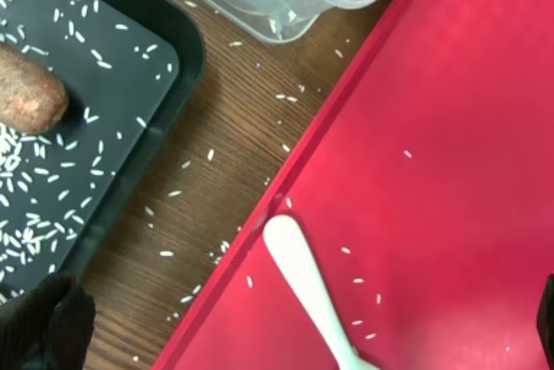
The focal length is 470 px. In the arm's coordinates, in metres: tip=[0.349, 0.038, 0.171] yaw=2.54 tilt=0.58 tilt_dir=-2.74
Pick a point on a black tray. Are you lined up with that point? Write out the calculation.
Black tray: pixel (178, 36)
Spot straight below the gripper: (208, 197)
Error right in the picture ~ -0.019 m
Error up in the picture ~ 0.088 m
Picture right, in the arm's axes = (cos(yaw), sin(yaw)) = (cos(2.54), sin(2.54)) = (-0.824, 0.566)
Picture up, in the arm's axes = (-sin(yaw), cos(yaw)) = (-0.566, -0.824)
Move = error right * picture right + error up * picture up = -0.019 * (-0.824, 0.566) + 0.088 * (-0.566, -0.824) = (-0.034, -0.083) m
New position = tip + move = (0.349, 0.038) + (-0.034, -0.083) = (0.315, -0.045) m
Distance to move = sqrt((-0.034)**2 + (-0.083)**2) = 0.090 m
Lined up (within 0.02 m)? 0.090 >= 0.02, so no
